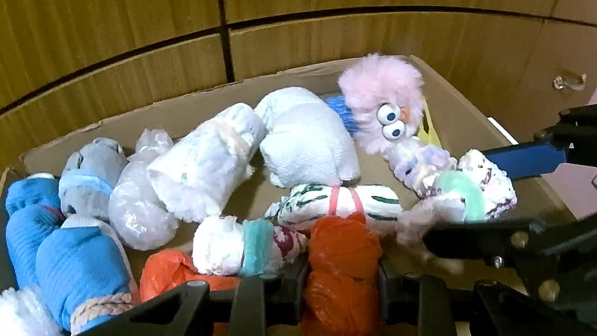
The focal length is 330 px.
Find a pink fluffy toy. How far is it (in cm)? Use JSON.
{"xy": [379, 105], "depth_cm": 19.9}
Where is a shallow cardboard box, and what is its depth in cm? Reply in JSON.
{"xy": [463, 129], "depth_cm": 20.3}
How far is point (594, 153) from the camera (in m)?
0.12
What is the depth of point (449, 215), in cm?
13.6
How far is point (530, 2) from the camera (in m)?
0.25
